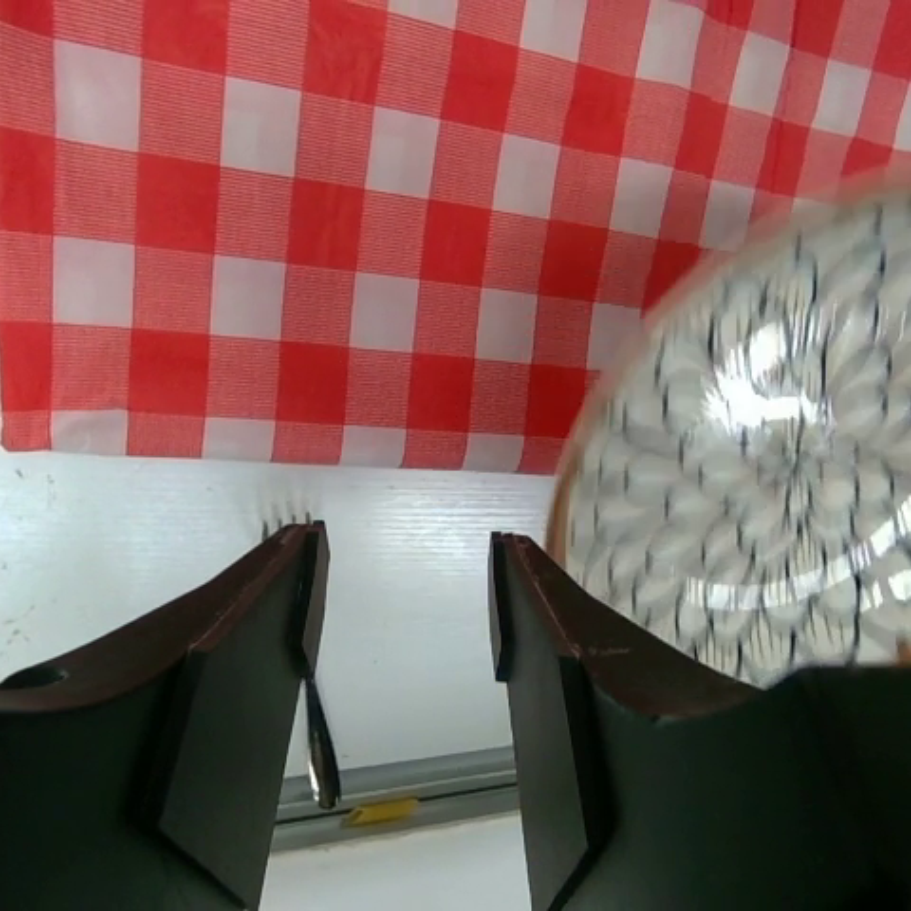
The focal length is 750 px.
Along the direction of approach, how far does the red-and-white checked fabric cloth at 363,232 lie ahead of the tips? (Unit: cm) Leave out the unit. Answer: 18.6
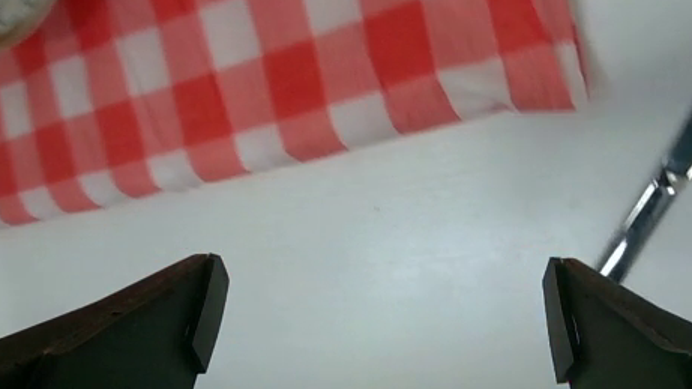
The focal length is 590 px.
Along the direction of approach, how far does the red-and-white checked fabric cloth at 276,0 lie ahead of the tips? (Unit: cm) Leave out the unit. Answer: 16.6
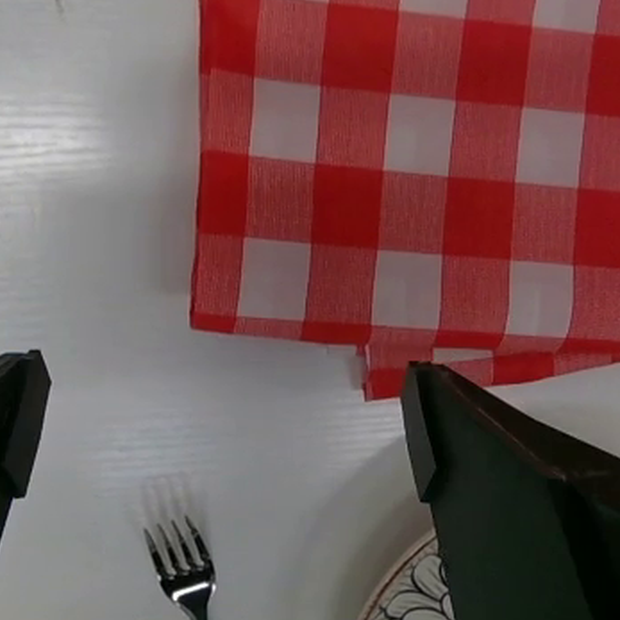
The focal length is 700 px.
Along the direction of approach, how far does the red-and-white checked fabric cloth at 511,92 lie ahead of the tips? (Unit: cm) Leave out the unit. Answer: 17.2
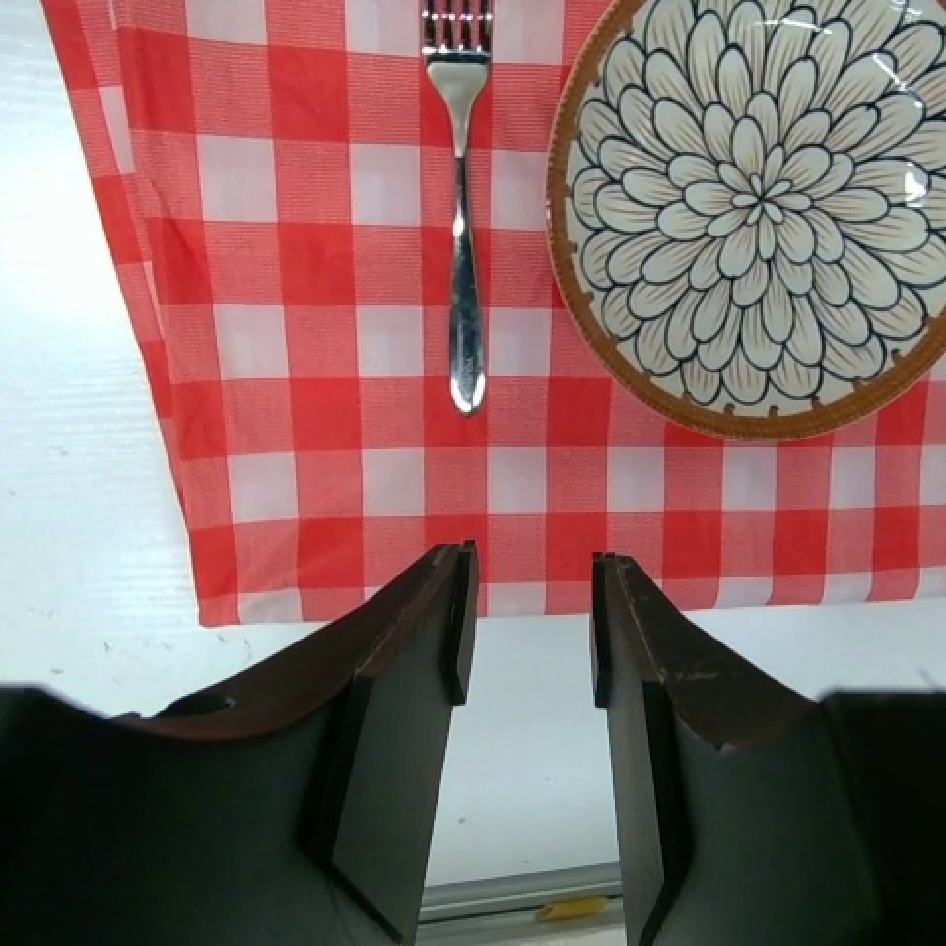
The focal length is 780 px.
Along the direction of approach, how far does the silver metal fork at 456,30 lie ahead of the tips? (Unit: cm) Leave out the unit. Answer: 24.3
